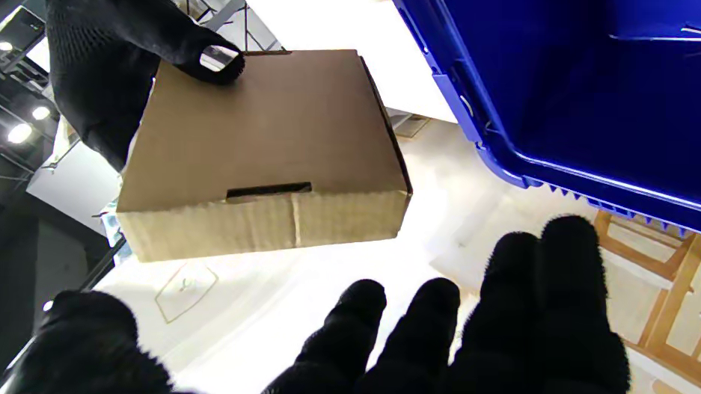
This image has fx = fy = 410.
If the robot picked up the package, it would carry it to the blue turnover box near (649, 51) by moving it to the right in the frame.
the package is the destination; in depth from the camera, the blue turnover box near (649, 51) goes closer
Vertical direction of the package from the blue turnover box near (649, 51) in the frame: down
